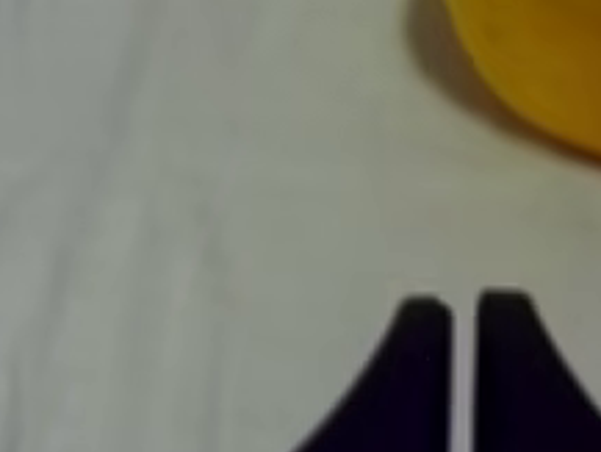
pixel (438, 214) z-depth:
349 millimetres
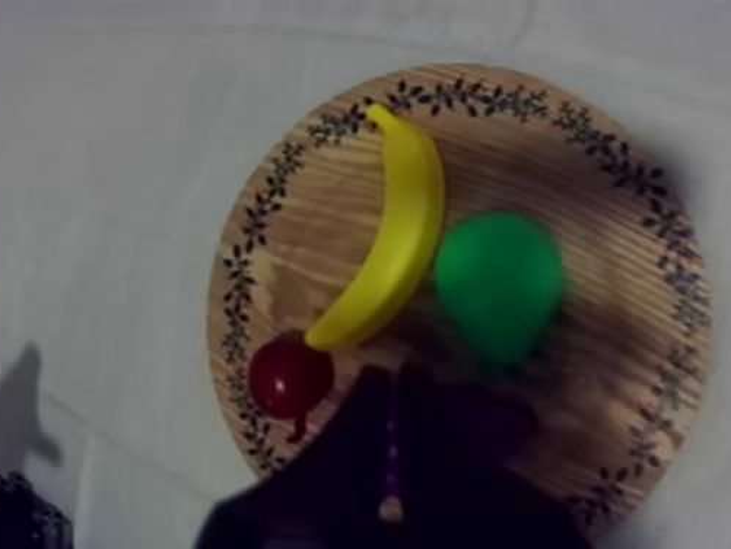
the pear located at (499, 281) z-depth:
257 millimetres
